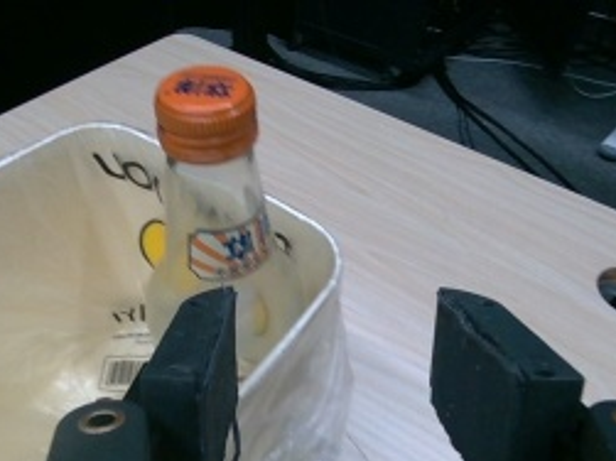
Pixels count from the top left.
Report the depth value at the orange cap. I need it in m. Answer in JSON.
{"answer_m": 0.139}
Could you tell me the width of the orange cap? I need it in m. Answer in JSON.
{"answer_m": 0.026}
